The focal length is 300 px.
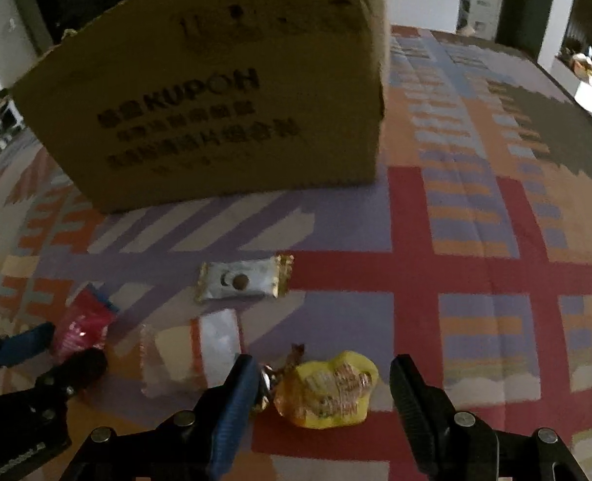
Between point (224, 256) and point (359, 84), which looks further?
point (224, 256)

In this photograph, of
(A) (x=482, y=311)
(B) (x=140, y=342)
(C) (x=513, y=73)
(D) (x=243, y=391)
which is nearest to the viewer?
(D) (x=243, y=391)

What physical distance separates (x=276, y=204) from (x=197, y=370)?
0.116 meters

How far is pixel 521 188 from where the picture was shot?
0.183m

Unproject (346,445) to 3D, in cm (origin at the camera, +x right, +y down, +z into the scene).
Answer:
(2.2, 9.5, 11.5)

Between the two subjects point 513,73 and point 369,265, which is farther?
point 513,73

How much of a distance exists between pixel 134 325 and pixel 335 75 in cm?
18.3

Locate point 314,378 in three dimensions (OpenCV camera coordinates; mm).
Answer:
(7, 59, 119)

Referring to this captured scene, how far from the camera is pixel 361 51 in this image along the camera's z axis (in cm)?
11.7

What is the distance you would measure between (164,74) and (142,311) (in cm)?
14.1

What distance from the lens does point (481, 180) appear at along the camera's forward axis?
0.191 meters

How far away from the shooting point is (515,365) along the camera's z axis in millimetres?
118

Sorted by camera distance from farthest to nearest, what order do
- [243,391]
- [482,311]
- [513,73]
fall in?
[513,73]
[482,311]
[243,391]

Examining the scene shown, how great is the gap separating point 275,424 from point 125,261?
15.7cm

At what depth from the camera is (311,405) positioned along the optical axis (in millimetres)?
114

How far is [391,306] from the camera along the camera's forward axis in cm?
15.1

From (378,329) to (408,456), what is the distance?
0.067 metres

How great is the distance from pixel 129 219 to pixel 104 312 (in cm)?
9.3

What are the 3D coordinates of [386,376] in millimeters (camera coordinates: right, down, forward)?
(43, 66, 131)

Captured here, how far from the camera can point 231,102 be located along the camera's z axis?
0.475ft

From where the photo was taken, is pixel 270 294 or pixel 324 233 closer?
pixel 270 294

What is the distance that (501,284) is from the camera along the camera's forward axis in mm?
145

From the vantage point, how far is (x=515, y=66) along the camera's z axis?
0.322 meters
